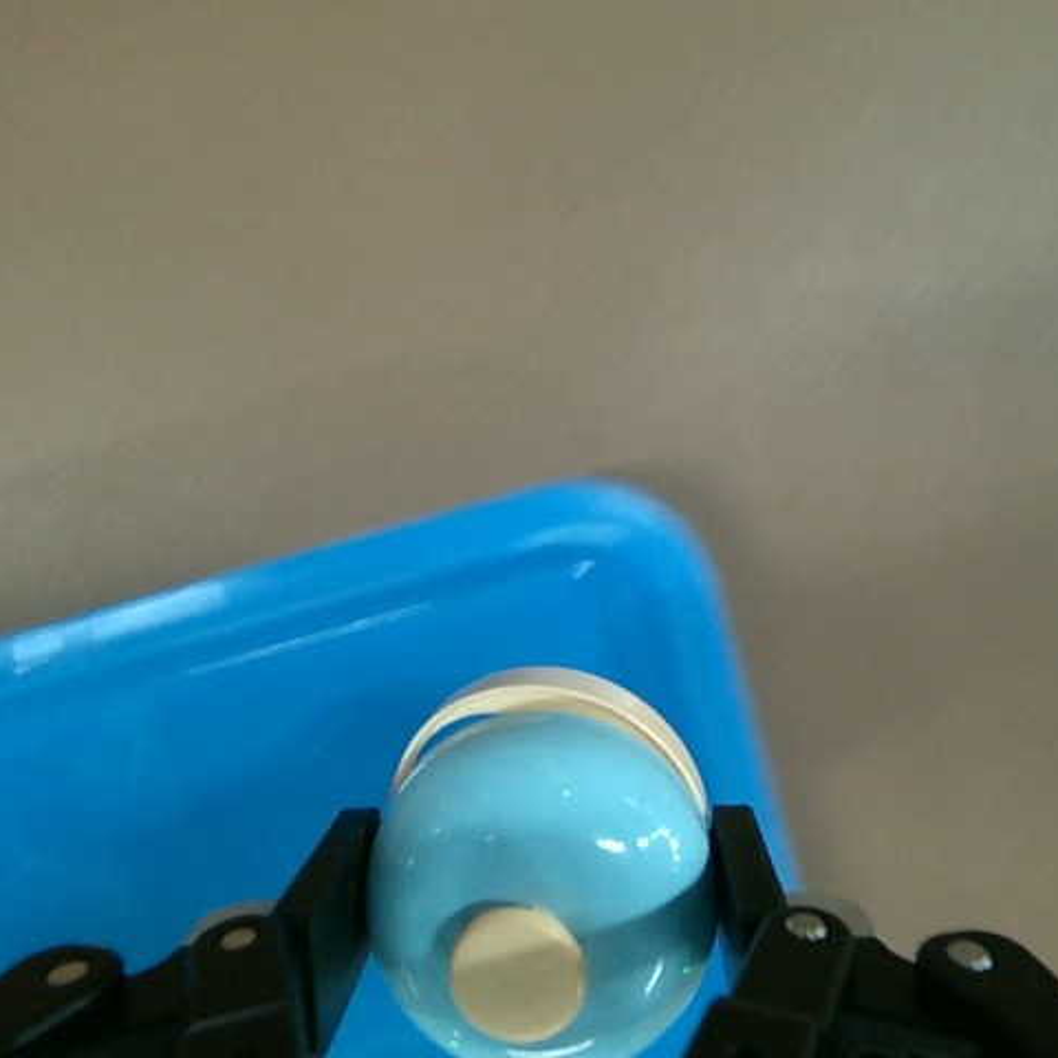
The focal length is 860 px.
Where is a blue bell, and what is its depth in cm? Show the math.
Position in the image: (543, 814)
Endpoints: (373, 862), (710, 862)
Size in the image = 710 - 373 = 337 px
Real size ~ 5.3 cm
Distance = focal length * real size / size in the image = 860 * 5.3 / 337 = 13.5 cm
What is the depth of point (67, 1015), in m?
0.096
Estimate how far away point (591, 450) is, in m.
0.244
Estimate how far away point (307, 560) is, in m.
0.210
